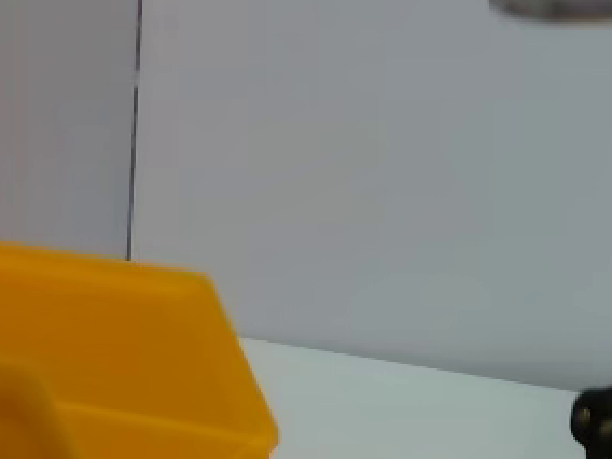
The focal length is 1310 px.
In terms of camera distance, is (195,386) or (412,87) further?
(412,87)

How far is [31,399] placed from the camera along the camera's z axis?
0.382 metres

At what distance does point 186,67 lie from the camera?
84.5cm

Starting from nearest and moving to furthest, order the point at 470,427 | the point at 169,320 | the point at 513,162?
the point at 169,320, the point at 470,427, the point at 513,162

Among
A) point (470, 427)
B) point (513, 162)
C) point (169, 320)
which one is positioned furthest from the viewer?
point (513, 162)

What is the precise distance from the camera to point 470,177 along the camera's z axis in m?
0.814

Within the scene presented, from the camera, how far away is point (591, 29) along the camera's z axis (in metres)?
0.781

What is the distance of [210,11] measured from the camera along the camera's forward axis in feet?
2.740

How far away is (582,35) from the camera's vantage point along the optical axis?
2.569 feet

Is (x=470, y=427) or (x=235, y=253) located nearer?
(x=470, y=427)

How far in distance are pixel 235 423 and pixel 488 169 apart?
35.0 cm

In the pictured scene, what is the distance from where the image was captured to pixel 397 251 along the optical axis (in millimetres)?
833

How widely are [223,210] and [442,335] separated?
6.43 inches

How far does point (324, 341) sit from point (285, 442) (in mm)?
180

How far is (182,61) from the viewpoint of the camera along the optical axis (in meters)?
0.844

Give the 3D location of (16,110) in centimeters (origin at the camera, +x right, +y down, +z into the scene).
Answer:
(-15.4, -6.2, 72.2)

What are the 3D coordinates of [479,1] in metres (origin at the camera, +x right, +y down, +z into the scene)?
(0.104, -0.136, 0.794)

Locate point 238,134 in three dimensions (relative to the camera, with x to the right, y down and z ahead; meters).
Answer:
(-0.043, -0.060, 0.844)

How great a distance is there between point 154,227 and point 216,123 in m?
0.081

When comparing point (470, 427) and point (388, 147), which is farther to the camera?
point (388, 147)

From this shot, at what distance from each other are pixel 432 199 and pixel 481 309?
0.077m

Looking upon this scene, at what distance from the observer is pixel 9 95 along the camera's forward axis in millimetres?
715

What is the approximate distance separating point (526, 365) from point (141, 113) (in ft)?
0.965
